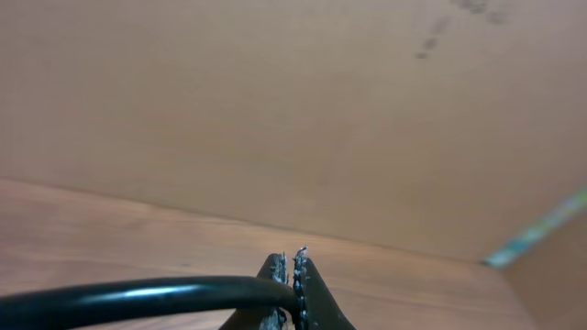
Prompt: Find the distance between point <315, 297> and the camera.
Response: About 2.6 in.

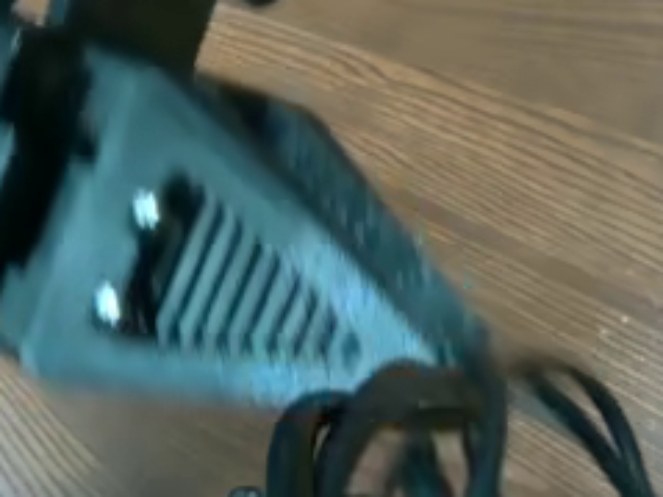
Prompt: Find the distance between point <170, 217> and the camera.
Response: About 6.7 in.

